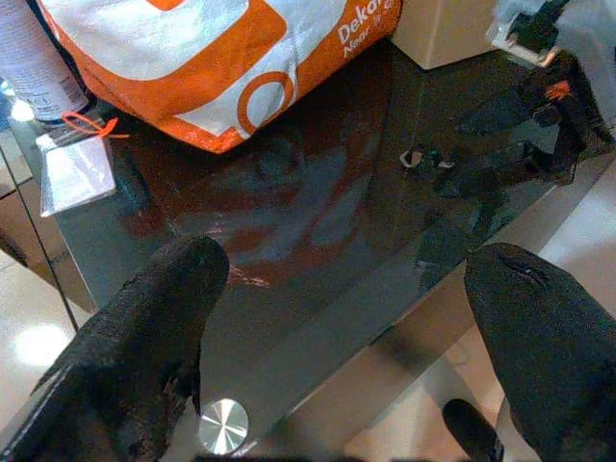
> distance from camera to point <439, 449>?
67.4 centimeters
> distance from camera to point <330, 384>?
24.6 centimeters
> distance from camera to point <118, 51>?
25.8 centimeters
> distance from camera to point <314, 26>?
30.8 centimeters
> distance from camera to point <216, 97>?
29.7 centimeters
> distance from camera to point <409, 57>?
40.4 centimeters
